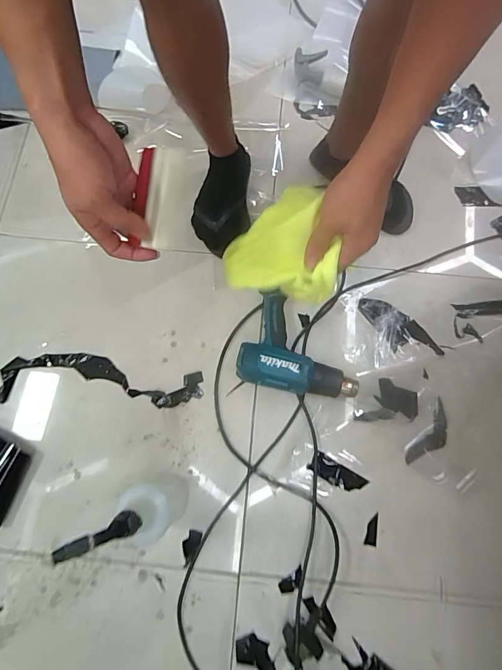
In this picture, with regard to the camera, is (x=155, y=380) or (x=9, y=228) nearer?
(x=155, y=380)

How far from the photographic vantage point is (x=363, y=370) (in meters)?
0.81

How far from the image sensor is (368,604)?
0.72m

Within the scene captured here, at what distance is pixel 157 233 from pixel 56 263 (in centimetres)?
57.1

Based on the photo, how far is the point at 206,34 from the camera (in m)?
0.54

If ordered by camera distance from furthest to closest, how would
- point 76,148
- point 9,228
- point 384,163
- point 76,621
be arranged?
point 9,228 > point 76,621 > point 384,163 > point 76,148

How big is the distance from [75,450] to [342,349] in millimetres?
550

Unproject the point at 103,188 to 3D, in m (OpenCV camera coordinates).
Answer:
(-0.131, -0.130, 0.352)

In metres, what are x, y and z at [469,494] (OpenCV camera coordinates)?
(0.409, 0.297, 0.773)

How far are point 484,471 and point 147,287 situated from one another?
0.76m

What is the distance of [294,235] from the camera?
0.45m

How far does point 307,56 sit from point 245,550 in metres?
1.08

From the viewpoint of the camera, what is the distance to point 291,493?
0.76 m

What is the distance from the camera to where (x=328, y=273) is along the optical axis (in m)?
0.46

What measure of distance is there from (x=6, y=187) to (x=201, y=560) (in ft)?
2.94

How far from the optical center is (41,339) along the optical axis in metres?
0.83

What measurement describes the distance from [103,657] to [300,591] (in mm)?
333

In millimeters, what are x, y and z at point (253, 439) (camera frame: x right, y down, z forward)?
(5, 195, 781)

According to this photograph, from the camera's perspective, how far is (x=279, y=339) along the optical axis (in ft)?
2.60

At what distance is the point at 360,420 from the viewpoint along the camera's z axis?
0.79 meters

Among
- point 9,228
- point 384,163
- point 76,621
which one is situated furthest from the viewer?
point 9,228

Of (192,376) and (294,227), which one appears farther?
(192,376)

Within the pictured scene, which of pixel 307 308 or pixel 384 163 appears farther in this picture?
pixel 307 308
